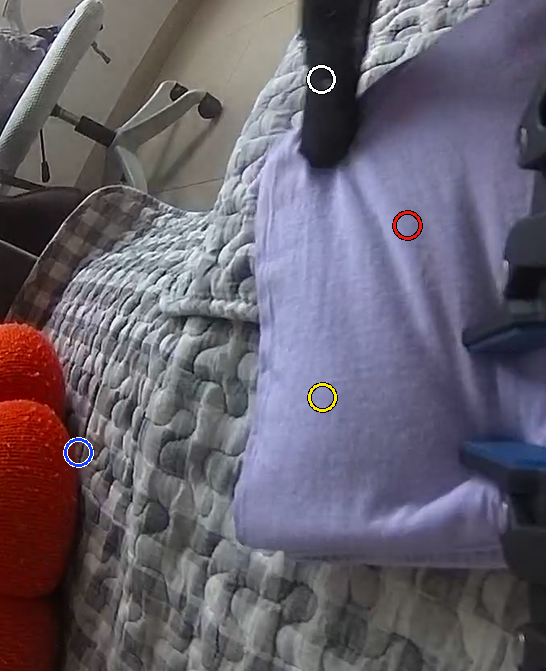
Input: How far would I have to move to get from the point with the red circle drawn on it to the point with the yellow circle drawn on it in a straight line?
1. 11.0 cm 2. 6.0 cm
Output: 2
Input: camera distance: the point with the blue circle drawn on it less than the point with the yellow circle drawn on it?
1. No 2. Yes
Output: 1
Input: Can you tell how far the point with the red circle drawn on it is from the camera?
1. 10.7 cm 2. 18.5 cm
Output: 2
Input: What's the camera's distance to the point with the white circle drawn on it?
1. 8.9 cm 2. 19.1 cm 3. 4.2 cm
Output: 2
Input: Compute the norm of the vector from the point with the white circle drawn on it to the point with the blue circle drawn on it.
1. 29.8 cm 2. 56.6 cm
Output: 1
